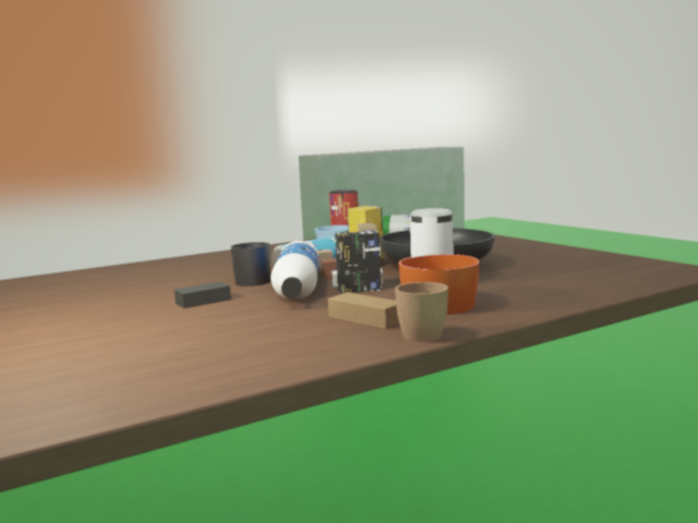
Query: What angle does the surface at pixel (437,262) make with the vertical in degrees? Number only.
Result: 2
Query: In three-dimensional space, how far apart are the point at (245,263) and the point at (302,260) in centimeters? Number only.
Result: 15.5
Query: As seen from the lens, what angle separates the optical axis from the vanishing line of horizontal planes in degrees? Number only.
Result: 11
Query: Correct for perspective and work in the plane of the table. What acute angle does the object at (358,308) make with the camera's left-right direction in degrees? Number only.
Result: 42
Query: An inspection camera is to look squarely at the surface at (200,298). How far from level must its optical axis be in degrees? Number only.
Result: 0
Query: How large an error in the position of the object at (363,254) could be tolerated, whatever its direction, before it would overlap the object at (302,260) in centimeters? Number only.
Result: 3.0
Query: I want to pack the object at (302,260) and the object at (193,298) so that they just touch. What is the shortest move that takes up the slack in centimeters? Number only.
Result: 6.8
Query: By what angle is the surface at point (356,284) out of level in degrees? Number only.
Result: 90
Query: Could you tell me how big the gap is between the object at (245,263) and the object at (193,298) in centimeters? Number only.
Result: 6.6
